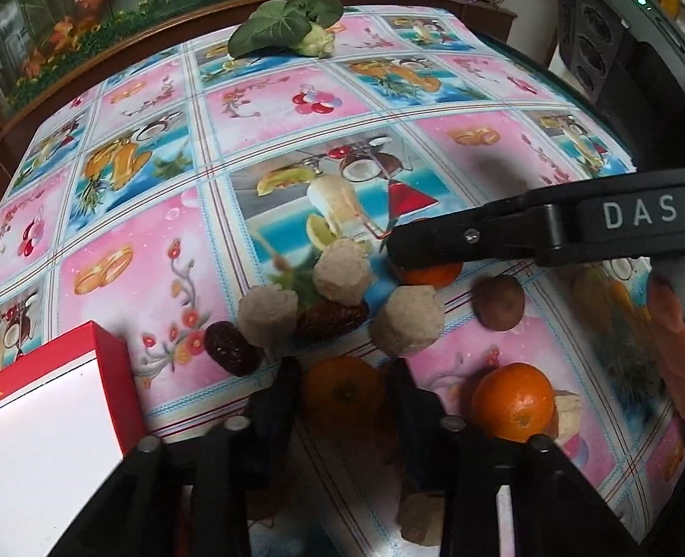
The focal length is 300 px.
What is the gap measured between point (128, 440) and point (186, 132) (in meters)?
0.23

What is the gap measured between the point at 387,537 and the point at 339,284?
108mm

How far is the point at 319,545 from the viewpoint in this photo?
0.292ft

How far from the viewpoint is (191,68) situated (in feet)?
0.94

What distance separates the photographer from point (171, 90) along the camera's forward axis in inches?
10.46

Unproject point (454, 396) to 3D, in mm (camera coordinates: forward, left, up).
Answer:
(121, -50, -52)

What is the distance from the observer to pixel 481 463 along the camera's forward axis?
59mm

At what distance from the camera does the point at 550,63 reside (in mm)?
820

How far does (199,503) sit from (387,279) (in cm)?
12.5

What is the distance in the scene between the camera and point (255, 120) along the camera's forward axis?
217 mm

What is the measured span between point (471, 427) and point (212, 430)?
0.240ft

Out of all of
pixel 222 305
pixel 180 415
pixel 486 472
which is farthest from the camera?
pixel 222 305

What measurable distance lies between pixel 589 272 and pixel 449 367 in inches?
5.05

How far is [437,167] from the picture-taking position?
0.19m

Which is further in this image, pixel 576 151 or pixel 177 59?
pixel 177 59

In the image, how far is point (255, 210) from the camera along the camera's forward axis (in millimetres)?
169

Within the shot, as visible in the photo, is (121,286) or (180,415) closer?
(180,415)

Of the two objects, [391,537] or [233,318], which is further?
[233,318]

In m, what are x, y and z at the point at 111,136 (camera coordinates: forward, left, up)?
(0.227, 0.244, 0.152)

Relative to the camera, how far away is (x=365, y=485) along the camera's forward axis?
103mm

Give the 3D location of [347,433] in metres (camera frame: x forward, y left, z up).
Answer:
(0.102, -0.002, -0.057)

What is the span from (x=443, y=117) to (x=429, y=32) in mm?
298

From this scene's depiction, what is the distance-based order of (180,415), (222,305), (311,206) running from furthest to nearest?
(311,206)
(222,305)
(180,415)
